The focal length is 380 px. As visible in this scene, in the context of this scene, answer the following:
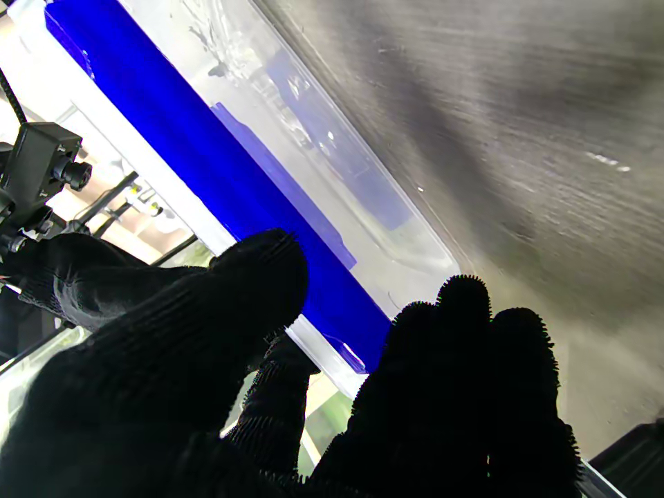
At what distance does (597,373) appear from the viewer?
0.132 metres

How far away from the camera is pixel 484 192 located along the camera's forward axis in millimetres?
112

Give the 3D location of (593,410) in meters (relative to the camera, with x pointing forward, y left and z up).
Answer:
(0.161, -0.114, -0.071)

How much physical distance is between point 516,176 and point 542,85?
0.028m

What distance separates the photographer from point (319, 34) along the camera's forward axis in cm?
12.9

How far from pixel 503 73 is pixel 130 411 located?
8.9 cm

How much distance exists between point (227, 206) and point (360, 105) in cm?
6.3

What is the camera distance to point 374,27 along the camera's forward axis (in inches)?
3.94

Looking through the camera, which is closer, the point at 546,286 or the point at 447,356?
the point at 447,356

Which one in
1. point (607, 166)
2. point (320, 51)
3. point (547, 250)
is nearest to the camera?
point (607, 166)

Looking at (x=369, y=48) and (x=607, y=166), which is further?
(x=369, y=48)

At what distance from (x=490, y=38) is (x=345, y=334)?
0.285 feet

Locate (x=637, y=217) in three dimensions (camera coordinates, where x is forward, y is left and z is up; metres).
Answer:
(0.072, -0.058, 0.006)

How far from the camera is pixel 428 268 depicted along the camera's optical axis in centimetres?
17.0

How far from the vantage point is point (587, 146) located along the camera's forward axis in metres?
0.070

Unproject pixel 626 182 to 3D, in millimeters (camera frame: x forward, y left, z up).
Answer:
(68, -53, 12)

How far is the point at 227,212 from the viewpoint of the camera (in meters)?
0.122

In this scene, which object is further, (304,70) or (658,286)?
(304,70)

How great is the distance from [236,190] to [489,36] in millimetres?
82

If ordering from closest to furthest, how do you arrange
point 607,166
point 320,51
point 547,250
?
1. point 607,166
2. point 547,250
3. point 320,51

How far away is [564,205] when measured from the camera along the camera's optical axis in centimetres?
8.7

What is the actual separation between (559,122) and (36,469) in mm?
101

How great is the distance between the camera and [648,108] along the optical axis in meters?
0.056
